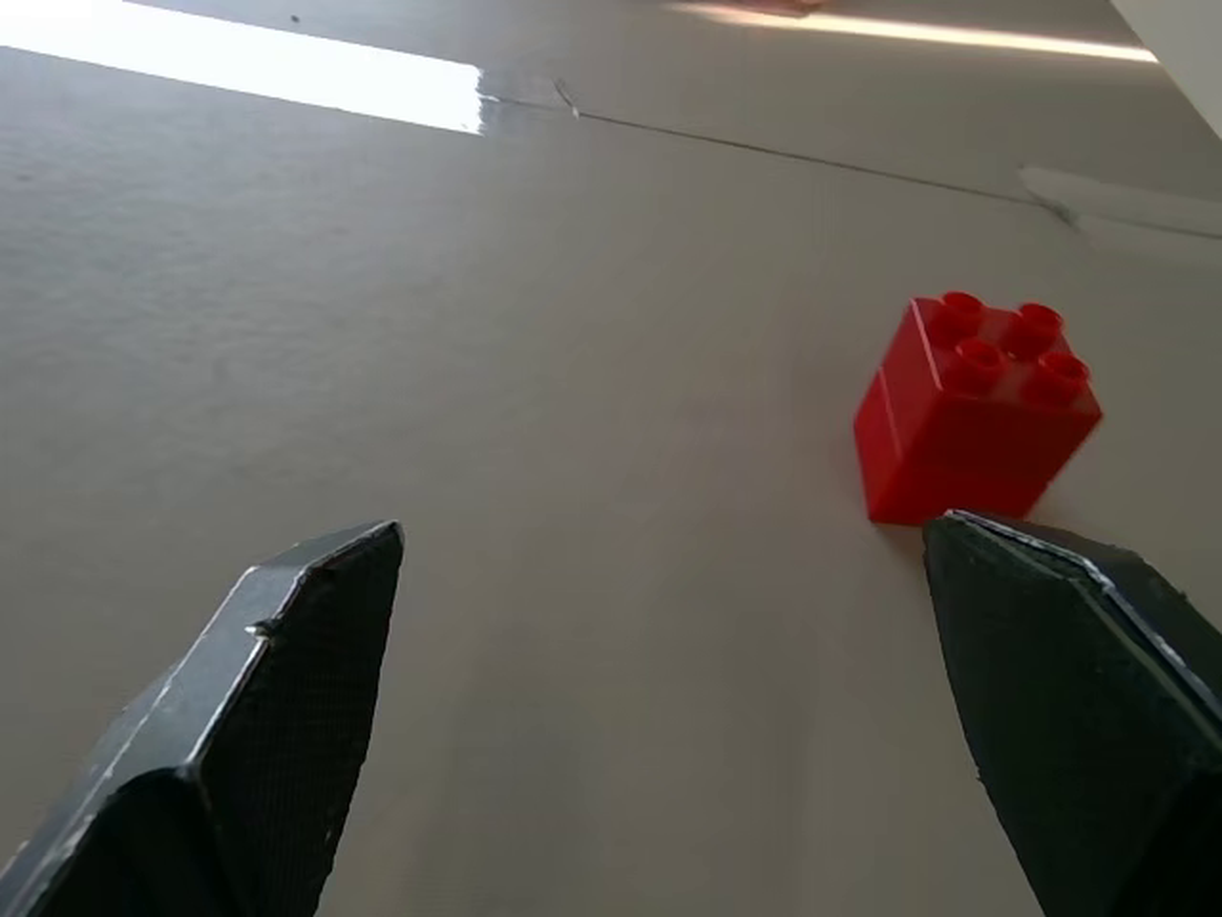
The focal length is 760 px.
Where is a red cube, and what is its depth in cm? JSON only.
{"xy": [974, 405], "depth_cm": 14.3}
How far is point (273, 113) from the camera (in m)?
0.270
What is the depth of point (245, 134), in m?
0.256
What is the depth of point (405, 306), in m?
0.200
